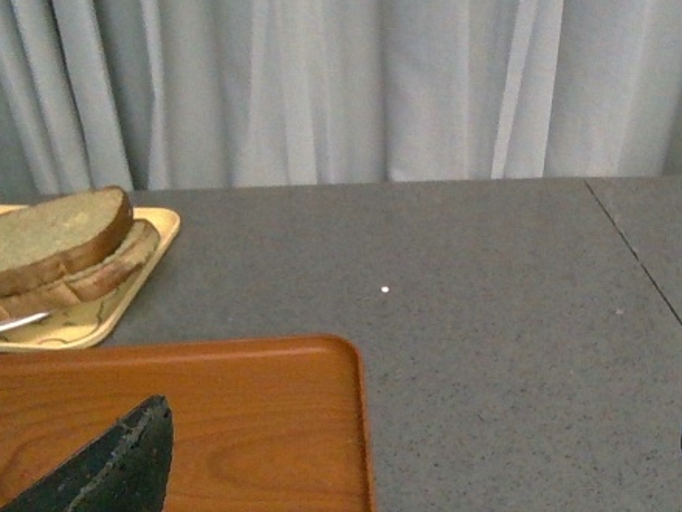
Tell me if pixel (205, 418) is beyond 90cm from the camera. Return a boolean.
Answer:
False
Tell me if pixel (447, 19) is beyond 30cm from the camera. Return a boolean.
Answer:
True
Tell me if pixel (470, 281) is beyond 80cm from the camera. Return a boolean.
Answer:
False
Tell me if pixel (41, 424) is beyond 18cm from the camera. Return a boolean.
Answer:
True
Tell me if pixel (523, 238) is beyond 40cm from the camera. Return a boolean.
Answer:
True
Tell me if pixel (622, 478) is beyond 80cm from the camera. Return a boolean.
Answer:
False
